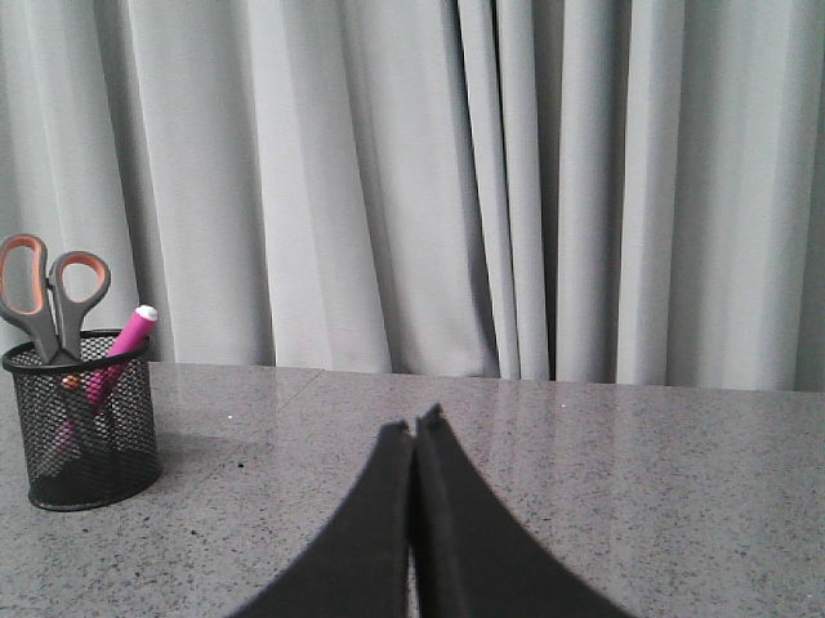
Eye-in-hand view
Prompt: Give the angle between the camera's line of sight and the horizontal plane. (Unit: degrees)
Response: Approx. 12°.

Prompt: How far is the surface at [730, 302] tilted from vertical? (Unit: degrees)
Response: Approx. 0°.

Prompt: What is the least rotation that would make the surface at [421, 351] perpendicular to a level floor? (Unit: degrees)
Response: Approx. 3°.

